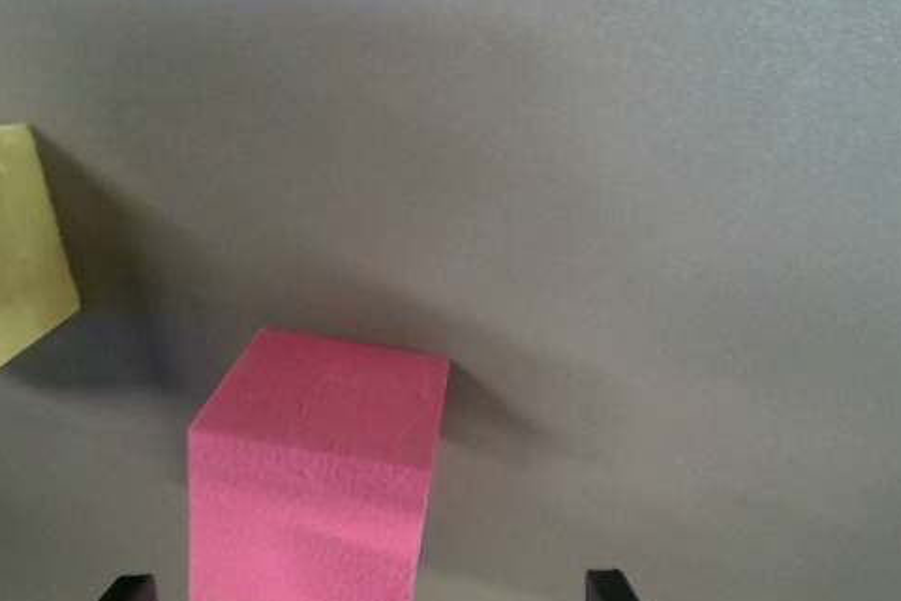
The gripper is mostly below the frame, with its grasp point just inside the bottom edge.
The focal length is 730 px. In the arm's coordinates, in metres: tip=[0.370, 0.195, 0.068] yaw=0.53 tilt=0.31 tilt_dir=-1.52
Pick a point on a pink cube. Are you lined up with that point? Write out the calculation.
Pink cube: pixel (314, 440)
Where the gripper would land: (386, 532)
Offset right in the image ≈ -0.018 m
Offset up in the image ≈ 0.022 m
Image right, in the arm's axes = (cos(yaw), sin(yaw)) = (cos(0.53), sin(0.53)) = (0.863, 0.506)
Image up, in the arm's axes = (-sin(yaw), cos(yaw)) = (-0.506, 0.863)
Move = offset right × image right + offset up × image up = -0.018 × (0.863, 0.506) + 0.022 × (-0.506, 0.863) = (-0.027, 0.010) m
New position = tip + move = (0.370, 0.195) + (-0.027, 0.010) = (0.343, 0.205) m
Distance to move = √((-0.027)² + 0.010²) = 0.029 m
Lined up (within 0.02 m)? 0.029 ≥ 0.02, so no
